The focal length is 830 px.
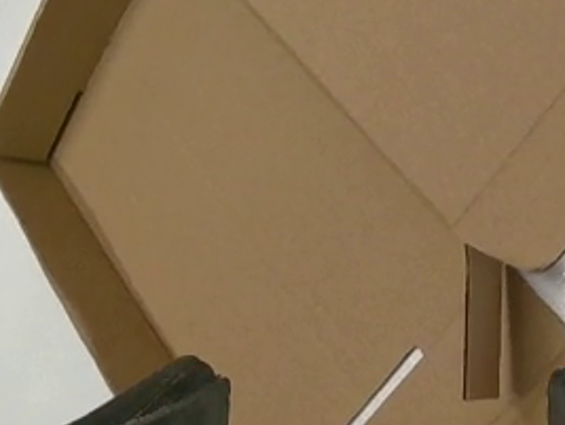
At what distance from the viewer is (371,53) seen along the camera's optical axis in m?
0.229

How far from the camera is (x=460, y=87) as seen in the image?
0.209 m

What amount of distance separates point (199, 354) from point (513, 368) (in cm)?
13.4

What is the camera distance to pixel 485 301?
8.86 inches

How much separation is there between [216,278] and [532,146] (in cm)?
15.2

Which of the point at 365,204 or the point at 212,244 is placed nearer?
the point at 365,204

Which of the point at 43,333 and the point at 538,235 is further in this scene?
the point at 43,333

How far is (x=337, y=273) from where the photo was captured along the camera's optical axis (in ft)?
0.898

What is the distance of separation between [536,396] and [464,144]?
0.074 m

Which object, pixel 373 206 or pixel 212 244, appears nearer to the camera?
pixel 373 206

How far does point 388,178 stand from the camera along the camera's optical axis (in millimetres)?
261

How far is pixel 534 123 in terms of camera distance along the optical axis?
19.3cm

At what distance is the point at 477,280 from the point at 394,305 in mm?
40

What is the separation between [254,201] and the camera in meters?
0.301

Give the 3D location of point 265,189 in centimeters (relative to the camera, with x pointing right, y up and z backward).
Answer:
(-0.5, 0.8, -29.8)

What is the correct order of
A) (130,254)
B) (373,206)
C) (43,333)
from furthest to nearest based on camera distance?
(43,333) → (130,254) → (373,206)

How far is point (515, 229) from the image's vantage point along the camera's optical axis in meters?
0.195

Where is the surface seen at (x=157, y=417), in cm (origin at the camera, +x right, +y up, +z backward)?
(-1.6, -2.7, -11.1)

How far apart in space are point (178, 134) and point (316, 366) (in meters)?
0.109

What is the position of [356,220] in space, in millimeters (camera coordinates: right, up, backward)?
(24, -3, -269)

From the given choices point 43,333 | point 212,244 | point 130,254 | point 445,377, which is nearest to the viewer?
point 445,377

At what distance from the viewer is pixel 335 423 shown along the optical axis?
272 mm

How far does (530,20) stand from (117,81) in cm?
20.6
